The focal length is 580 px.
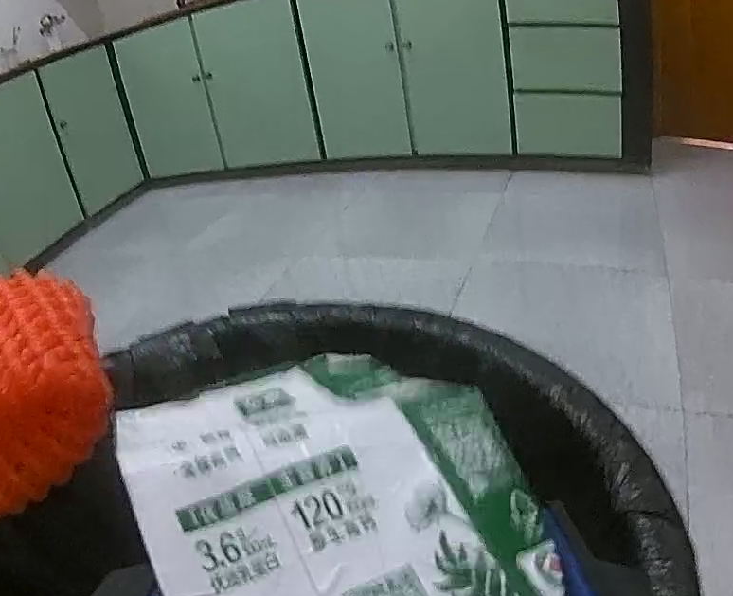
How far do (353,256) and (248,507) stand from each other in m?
1.44

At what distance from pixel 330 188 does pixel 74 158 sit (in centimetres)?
105.2

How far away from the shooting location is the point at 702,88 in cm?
188.9

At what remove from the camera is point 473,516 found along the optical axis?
0.10m

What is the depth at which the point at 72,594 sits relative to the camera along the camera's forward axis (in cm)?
25.9

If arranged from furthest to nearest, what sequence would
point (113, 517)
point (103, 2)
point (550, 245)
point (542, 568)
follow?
point (103, 2) > point (550, 245) > point (113, 517) > point (542, 568)

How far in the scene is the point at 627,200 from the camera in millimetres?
1573

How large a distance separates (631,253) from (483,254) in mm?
367

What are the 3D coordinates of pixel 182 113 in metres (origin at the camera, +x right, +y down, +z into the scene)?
(-0.749, -0.772, 2.223)

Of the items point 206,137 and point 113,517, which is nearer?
point 113,517

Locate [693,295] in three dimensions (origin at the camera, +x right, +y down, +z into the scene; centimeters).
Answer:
(70.6, -2.4, 111.8)

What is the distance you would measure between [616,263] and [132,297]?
1.29m

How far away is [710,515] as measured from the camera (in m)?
0.66

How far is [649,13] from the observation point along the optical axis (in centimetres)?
143.2

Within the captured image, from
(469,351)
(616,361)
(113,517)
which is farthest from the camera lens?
(616,361)

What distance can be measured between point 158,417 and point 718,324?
3.878 feet

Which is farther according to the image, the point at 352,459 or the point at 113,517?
the point at 113,517

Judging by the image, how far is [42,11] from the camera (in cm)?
226.5

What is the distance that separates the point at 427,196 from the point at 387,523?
175.1 centimetres

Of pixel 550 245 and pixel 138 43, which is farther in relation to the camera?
pixel 138 43

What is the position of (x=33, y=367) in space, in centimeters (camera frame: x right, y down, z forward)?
(-9.3, 1.7, 14.2)

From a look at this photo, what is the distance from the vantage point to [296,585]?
0.09 metres

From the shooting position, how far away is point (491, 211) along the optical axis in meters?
1.63
